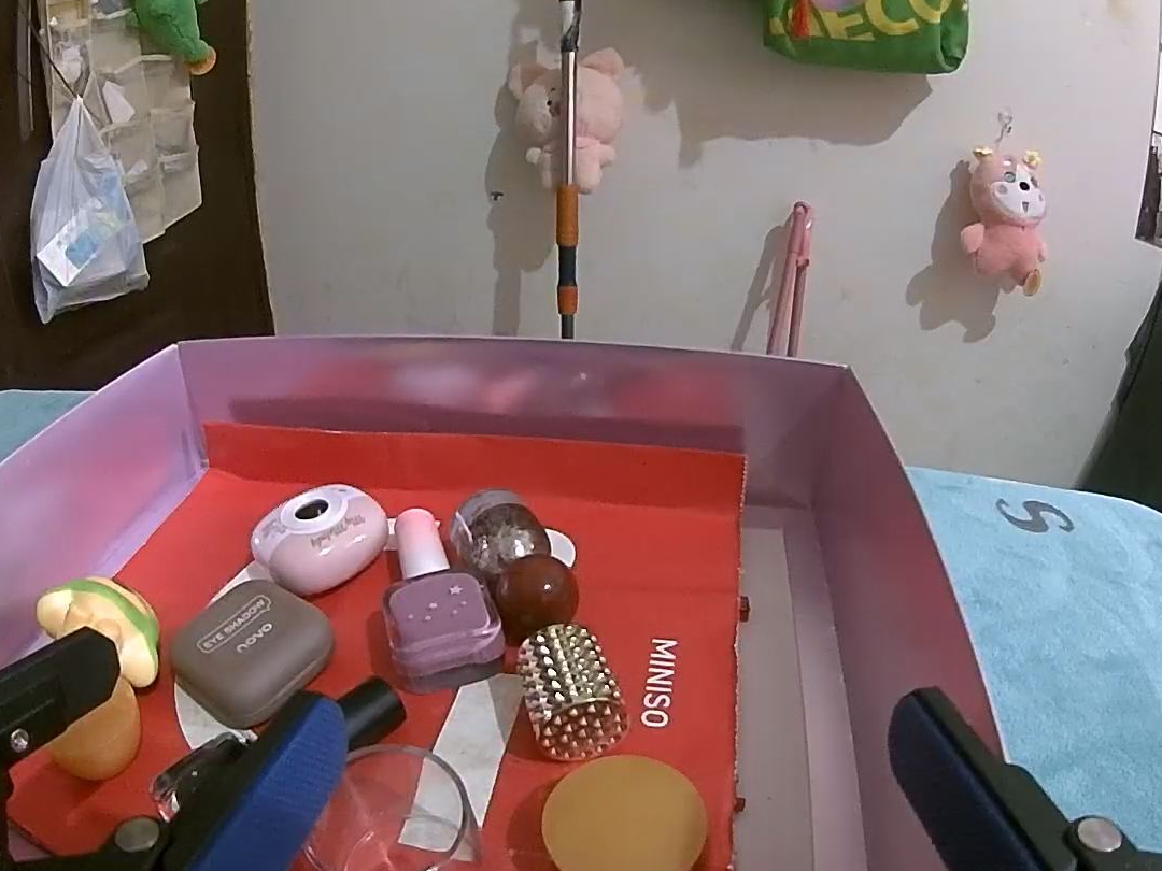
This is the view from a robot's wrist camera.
Find the true width of the purple nail polish bottle.
1. 3.3 centimeters
2. 6.2 centimeters
=> 1
